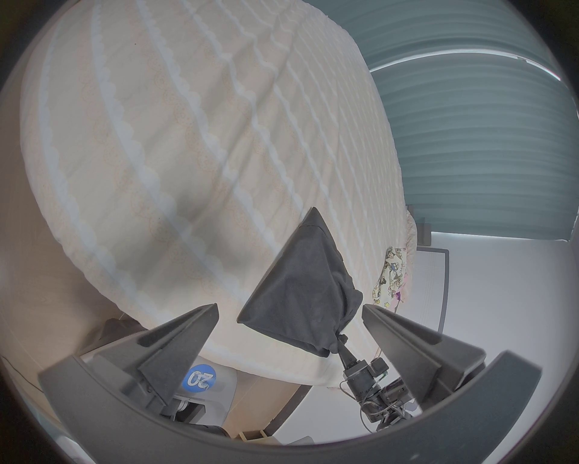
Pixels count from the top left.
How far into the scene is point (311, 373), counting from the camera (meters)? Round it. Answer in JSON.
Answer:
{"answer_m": 0.31}
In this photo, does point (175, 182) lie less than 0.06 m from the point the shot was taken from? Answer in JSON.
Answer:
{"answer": false}
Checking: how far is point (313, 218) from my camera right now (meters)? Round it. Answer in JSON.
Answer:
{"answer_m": 0.25}
